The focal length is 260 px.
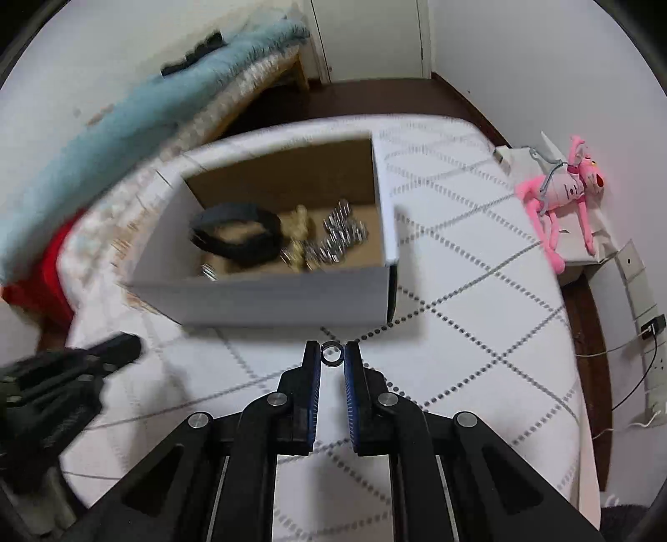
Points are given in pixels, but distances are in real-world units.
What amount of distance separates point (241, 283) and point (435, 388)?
5.01 inches

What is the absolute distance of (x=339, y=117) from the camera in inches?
49.29

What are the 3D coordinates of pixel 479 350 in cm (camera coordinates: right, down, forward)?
(9.7, 4.4, 14.4)

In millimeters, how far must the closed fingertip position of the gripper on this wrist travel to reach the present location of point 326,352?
5

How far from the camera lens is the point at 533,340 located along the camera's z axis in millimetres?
136

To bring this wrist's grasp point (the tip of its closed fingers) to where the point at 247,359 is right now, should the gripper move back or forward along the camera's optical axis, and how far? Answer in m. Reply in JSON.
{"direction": "forward", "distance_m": 0.042}

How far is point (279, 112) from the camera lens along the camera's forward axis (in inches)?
56.94

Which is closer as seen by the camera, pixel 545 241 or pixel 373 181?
pixel 373 181

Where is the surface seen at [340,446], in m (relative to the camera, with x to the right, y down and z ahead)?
(0.006, 0.097, 0.132)

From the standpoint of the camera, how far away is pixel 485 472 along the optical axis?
43mm

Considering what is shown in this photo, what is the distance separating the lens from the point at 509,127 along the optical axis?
2.504 feet

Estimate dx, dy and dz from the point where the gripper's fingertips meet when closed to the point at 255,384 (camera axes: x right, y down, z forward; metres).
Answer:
(-0.053, 0.032, 0.032)

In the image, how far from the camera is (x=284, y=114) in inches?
55.59

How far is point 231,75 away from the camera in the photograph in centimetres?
65.2

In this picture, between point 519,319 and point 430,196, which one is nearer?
point 519,319

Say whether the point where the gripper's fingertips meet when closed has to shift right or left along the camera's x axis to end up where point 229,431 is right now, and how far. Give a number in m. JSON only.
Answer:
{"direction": "left", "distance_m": 0.033}

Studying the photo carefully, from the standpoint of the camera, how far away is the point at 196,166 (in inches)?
13.55

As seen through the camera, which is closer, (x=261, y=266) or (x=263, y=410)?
(x=263, y=410)

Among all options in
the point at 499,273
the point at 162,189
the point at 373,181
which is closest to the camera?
the point at 499,273

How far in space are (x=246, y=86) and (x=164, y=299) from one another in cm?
100.0

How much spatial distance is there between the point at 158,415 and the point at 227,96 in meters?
0.907

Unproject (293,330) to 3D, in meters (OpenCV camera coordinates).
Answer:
(-0.026, 0.033, 0.177)

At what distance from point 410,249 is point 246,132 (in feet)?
5.238

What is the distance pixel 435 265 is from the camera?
18.2cm

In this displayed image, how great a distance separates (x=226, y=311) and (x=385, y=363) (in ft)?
0.356

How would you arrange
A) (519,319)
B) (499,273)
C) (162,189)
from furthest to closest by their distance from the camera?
1. (162,189)
2. (499,273)
3. (519,319)

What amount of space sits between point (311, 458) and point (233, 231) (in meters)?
0.207
